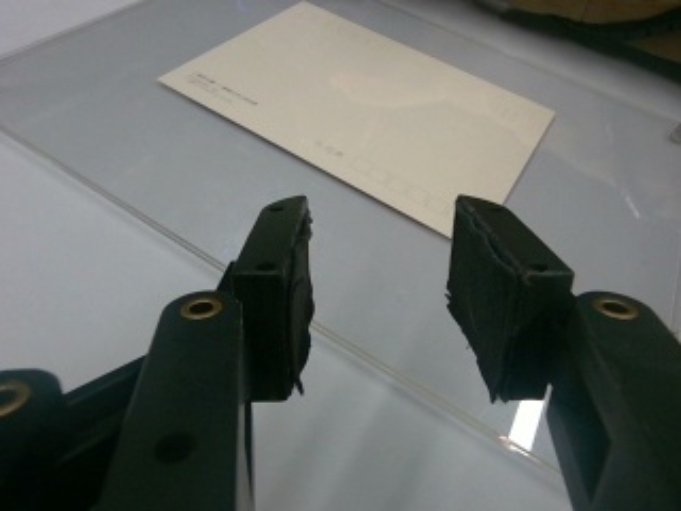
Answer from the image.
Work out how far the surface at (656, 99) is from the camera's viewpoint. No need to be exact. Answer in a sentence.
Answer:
The depth of the surface at (656, 99) is 0.30 m.
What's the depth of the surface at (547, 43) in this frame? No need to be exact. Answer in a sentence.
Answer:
Along the camera's viewing axis, the surface at (547, 43) is 0.33 m out.
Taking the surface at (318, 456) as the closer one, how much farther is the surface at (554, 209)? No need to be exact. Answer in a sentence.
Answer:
The depth of the surface at (554, 209) exceeds that of the surface at (318, 456) by 0.08 m.
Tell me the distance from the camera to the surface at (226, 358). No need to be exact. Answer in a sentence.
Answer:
From the lens, the surface at (226, 358) is about 0.06 m away.
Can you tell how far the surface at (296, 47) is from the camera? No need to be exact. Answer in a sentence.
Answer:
From where the picture was taken, the surface at (296, 47) is about 0.28 m away.
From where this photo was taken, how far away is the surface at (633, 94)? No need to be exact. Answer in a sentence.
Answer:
The surface at (633, 94) sits 0.30 m from the camera.
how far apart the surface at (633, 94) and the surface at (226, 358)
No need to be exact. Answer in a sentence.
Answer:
The estimated distance from the surface at (226, 358) to the surface at (633, 94) is 0.34 m.
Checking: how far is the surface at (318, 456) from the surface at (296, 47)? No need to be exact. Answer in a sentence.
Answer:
The Euclidean distance from the surface at (318, 456) to the surface at (296, 47) measures 0.24 m.
